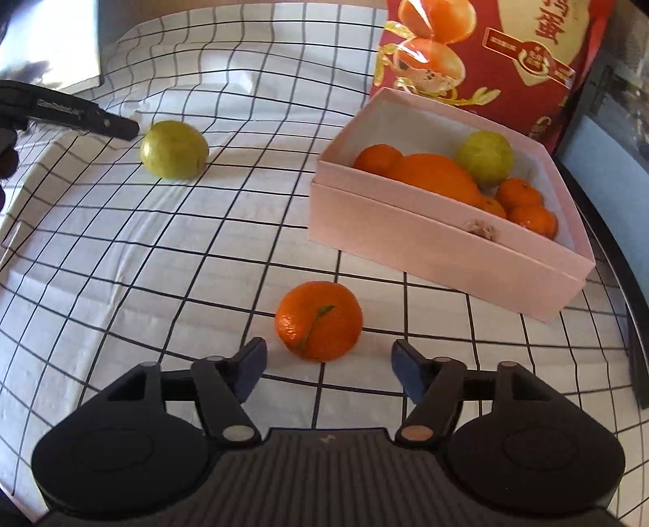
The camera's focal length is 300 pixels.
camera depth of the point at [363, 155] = 23.0 centimeters
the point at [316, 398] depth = 15.1 centimeters
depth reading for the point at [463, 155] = 26.1 centimeters
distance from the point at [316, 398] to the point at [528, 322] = 16.4 centimeters
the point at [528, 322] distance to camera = 18.8 centimeters
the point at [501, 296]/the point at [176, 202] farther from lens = The point at [176, 202]
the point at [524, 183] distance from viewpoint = 23.6 centimeters
